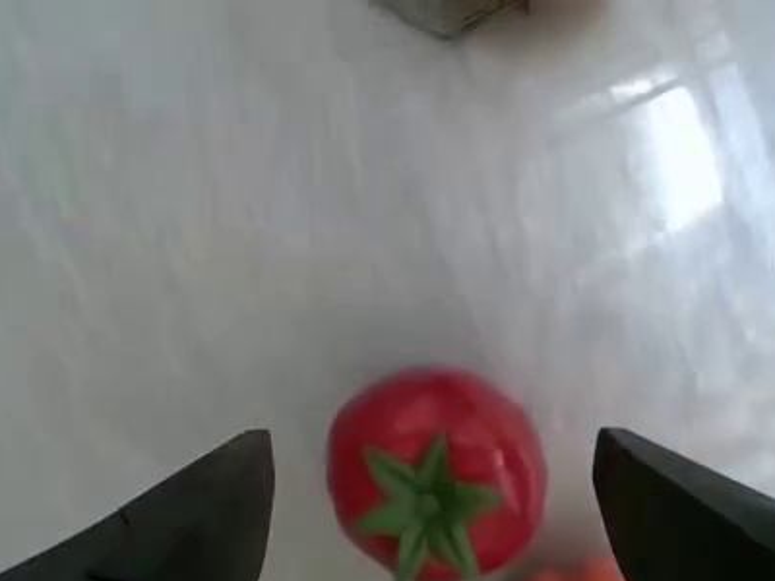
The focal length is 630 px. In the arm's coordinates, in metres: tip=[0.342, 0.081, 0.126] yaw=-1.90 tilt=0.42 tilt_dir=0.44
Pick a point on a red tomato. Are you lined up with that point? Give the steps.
Red tomato: pixel (438, 475)
Going straight down, the gripper lands at: (487, 402)
Error right in the image ≈ -0.011 m
Error up in the image ≈ -0.020 m
Image right, in the arm's axes = (cos(yaw), sin(yaw)) = (cos(-1.90), sin(-1.90)) = (-0.323, -0.946)
Image up, in the arm's axes = (-sin(yaw), cos(yaw)) = (0.946, -0.323)
Move = error right × image right + error up × image up = -0.011 × (-0.323, -0.946) + (-0.020) × (0.946, -0.323) = (-0.015, 0.017) m
Target = tip + move = (0.342, 0.081) + (-0.015, 0.017) = (0.327, 0.098) m
Distance to move = √((-0.015)² + 0.017²) = 0.023 m
Lined up (within 0.02 m)? 0.023 ≥ 0.02, so no
